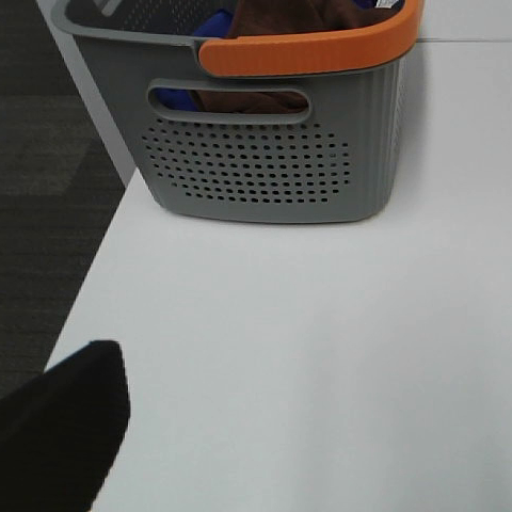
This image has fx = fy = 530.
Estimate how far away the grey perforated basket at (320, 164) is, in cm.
41.5
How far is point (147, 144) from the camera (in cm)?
43.2
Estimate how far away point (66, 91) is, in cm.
193.8
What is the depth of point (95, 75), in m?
0.388
